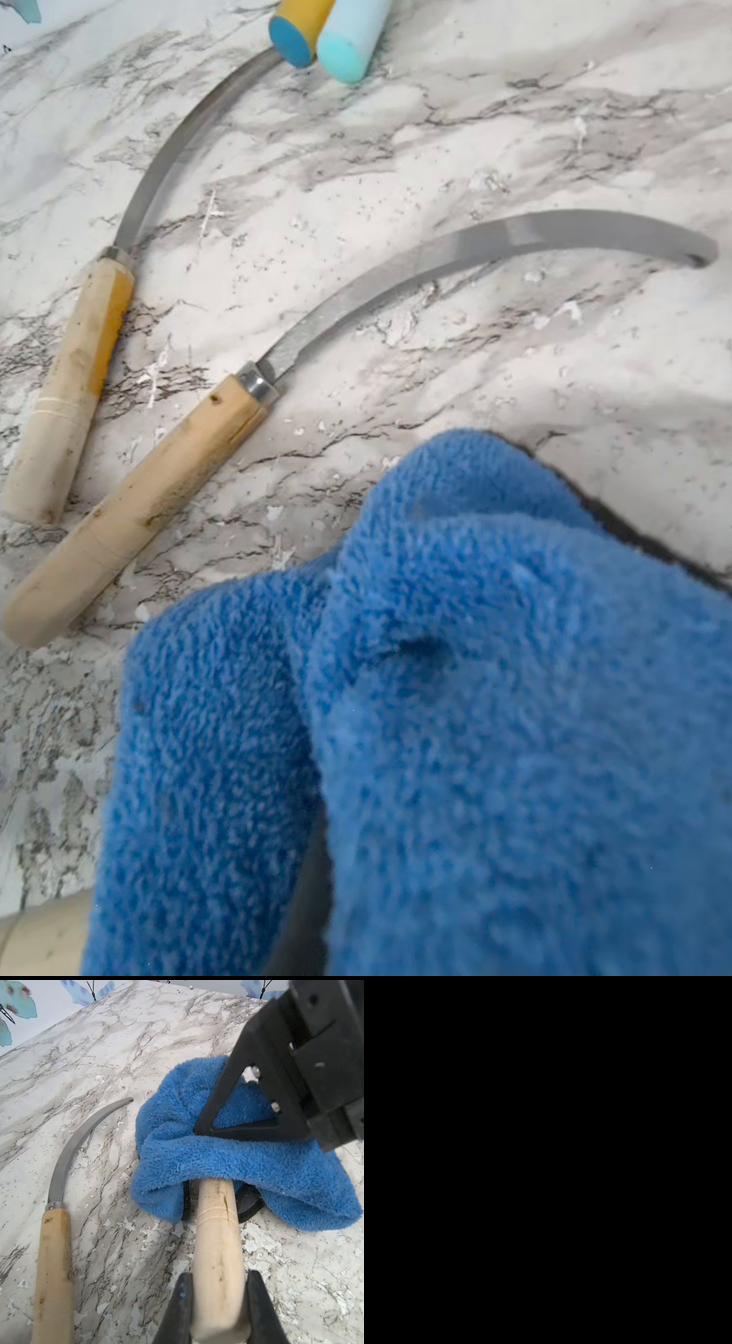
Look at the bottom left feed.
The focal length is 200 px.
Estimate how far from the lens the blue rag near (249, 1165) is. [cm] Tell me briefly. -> Roughly 11.8 cm.
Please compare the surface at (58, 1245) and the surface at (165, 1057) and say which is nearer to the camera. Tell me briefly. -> The surface at (58, 1245) is closer to the camera.
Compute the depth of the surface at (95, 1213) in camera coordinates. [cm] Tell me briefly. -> I'd estimate 21.5 cm.
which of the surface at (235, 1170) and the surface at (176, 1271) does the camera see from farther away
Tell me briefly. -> I'd go with the surface at (176, 1271).
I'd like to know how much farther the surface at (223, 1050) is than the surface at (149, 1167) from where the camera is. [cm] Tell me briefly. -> By about 19.3 cm.
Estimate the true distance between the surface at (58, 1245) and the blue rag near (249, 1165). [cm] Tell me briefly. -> Roughly 16.6 cm.
